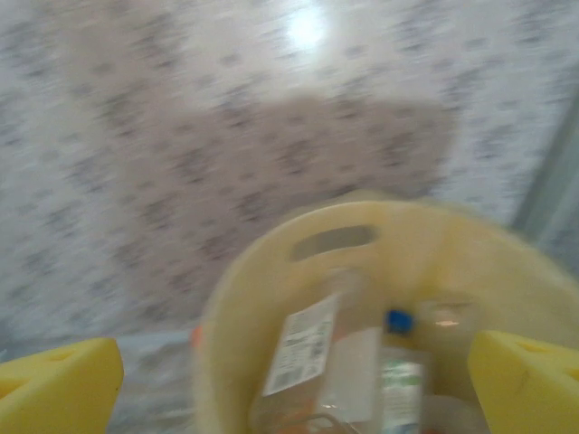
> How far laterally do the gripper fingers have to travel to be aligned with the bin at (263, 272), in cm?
left: 2.4 centimetres
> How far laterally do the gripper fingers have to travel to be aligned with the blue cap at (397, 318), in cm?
right: 11.7 centimetres
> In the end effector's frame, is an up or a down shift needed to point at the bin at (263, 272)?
down
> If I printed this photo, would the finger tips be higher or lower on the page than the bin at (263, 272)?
lower
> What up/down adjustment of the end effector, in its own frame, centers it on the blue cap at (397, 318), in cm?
down: 19.3 centimetres
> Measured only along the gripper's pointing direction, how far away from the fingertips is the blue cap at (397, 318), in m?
0.232 metres
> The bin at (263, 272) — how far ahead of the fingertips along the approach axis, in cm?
18.8 centimetres
